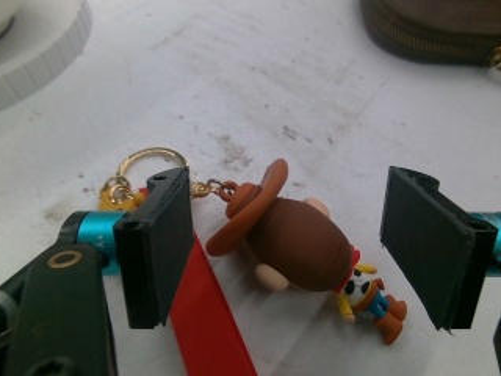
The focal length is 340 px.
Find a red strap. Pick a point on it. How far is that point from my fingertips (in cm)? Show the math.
Where the fingertips would meet: pixel (287, 210), depth: about 11.4 cm
Red strap: pixel (215, 356), depth: about 10.7 cm
Ahead = object depth - fingertip depth = 10.7 - 11.4 = -0.7 cm
Right of the fingertips: about -2.3 cm
Down from the fingertips: about 4.6 cm
Distance = sqrt(ahead^2 + right^2 + down^2) = sqrt((-0.7)^2 + (-2.3)^2 + 4.6^2) = 5.2 cm
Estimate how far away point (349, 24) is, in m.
0.229
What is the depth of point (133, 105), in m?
0.169
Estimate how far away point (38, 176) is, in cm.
14.2
